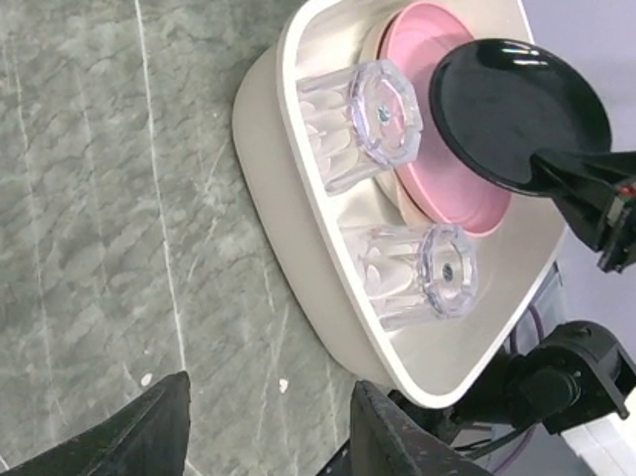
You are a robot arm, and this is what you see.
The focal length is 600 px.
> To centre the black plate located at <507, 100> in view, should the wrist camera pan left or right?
Right
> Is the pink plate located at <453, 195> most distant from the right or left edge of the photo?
Left
